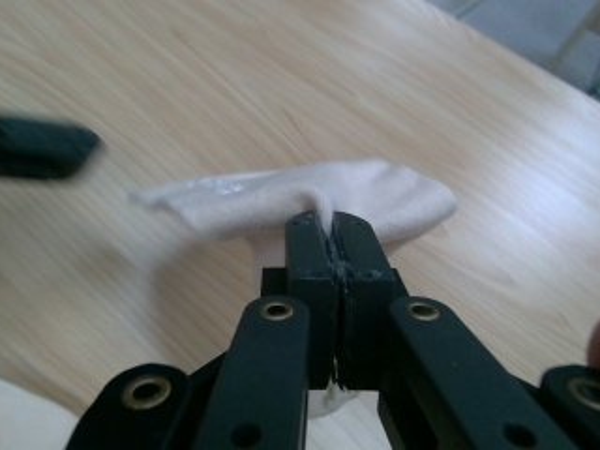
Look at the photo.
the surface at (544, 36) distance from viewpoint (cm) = 178.4
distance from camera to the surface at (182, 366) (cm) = 18.5
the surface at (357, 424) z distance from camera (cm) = 18.6
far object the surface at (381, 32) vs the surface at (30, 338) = surface at (381, 32)
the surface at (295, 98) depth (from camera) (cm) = 29.9
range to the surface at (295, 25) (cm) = 35.0
